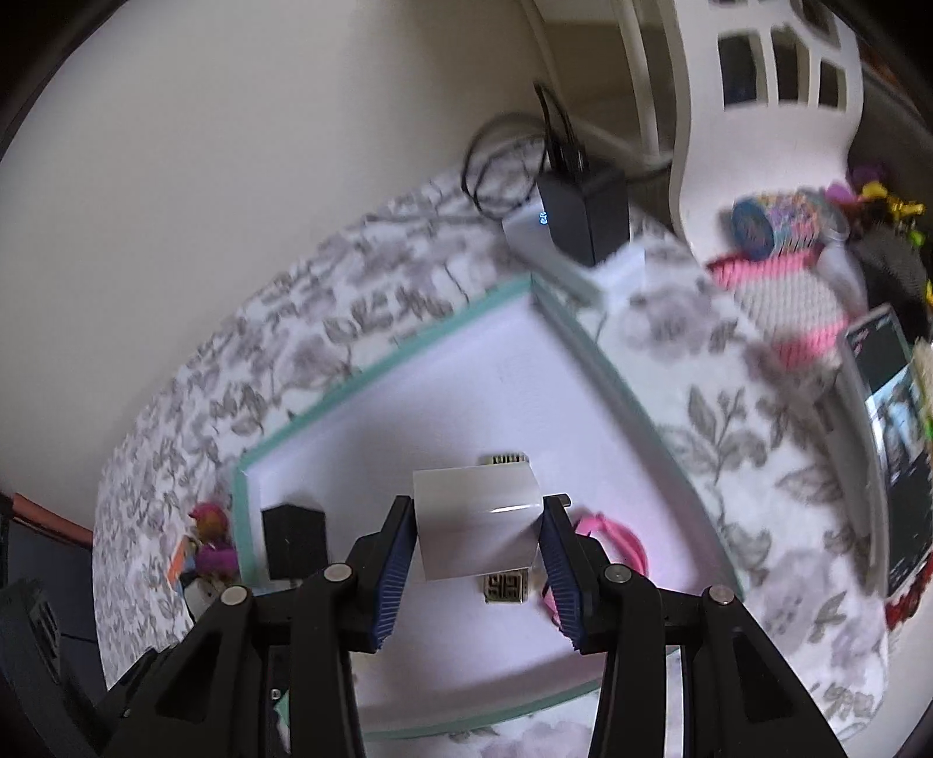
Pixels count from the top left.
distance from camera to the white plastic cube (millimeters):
112
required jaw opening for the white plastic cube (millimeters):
40
